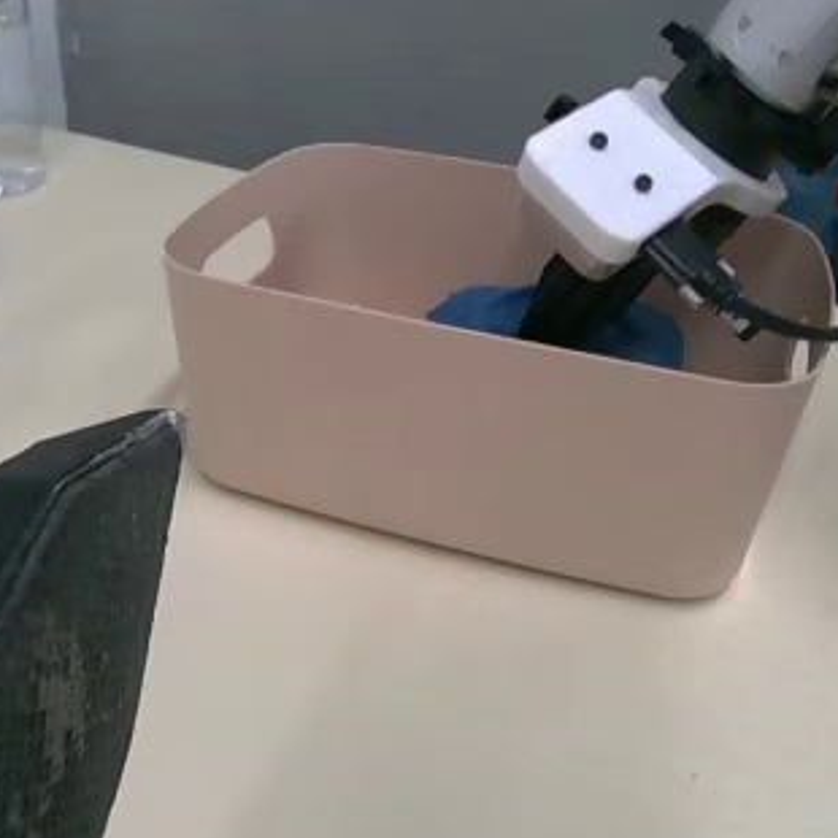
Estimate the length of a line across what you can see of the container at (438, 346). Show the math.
Real span ≈ 21.0 cm
Edges: (169, 276), (789, 439)
Apparent span = √((789 - 169)² + (439 - 276)²) = 641 px
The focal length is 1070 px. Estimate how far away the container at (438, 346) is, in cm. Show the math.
Distance from the camera = focal length · real span / apparent span = 1070 · 21.0 / 641 = 35.1 cm
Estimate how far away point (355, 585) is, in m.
0.37
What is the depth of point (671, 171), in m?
0.33
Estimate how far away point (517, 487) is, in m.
0.36
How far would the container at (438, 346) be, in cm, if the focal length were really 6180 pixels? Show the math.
Distance from the camera = focal length · real span / apparent span = 6180 · 21.0 / 641 = 202.5 cm
